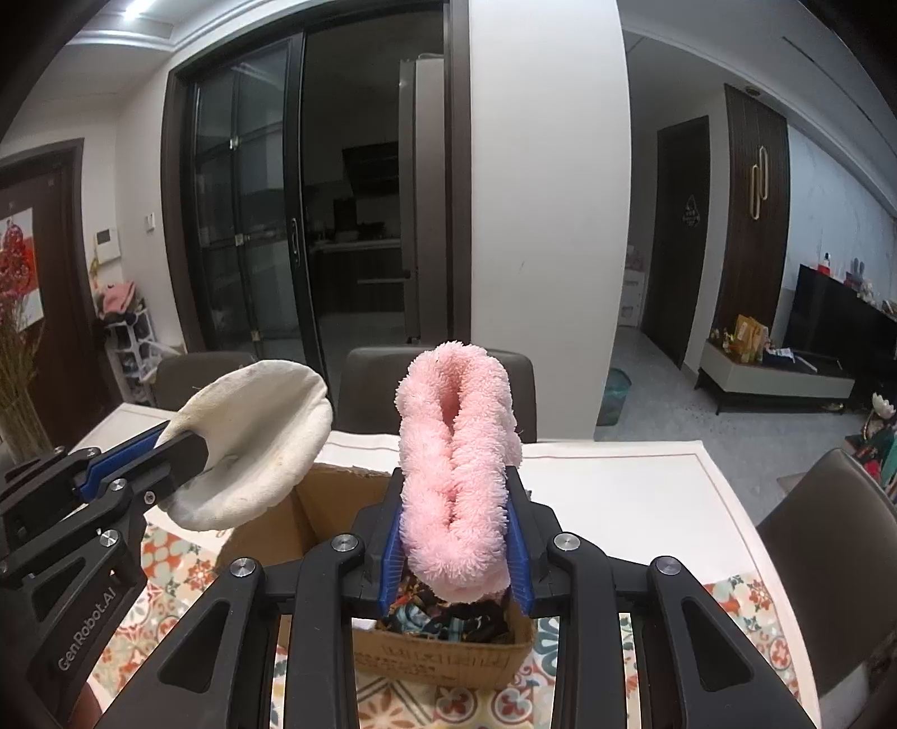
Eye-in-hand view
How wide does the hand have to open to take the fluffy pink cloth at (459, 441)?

approximately 1.2 in

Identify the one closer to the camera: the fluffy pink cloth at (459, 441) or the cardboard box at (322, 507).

the fluffy pink cloth

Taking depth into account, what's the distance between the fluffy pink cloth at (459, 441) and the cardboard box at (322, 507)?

approximately 10.8 in

